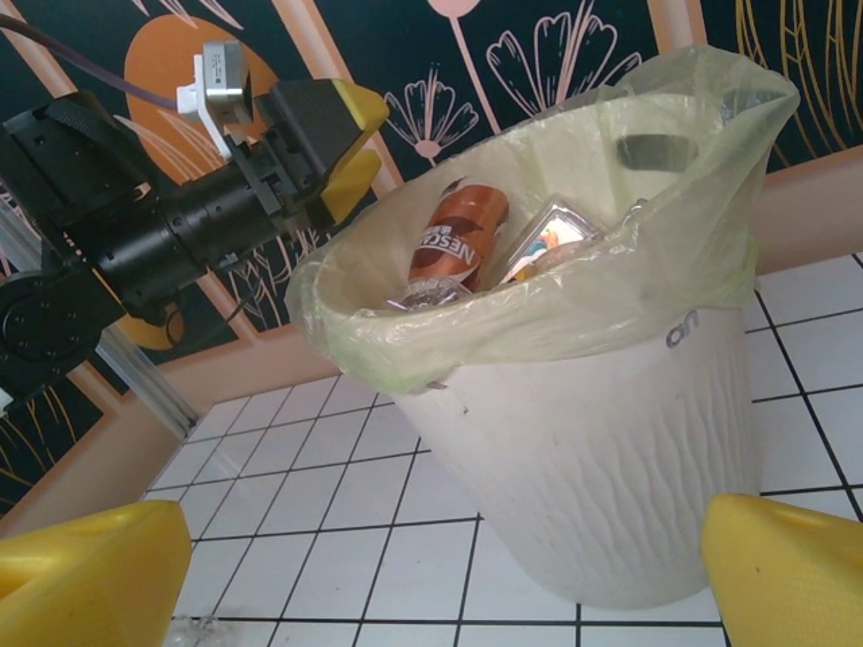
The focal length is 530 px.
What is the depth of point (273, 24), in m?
0.585
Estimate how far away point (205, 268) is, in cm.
34.2
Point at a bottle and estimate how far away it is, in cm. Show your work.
Position in the image: (460, 236)
Endpoints: (422, 236), (482, 262)
Size in the image = sqrt((482 - 422)**2 + (262 - 236)**2) = 65 px
True size ~ 4.9 cm
Distance = focal length * true size / size in the image = 530 * 4.9 / 65 = 40.0 cm
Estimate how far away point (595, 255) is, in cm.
21.7
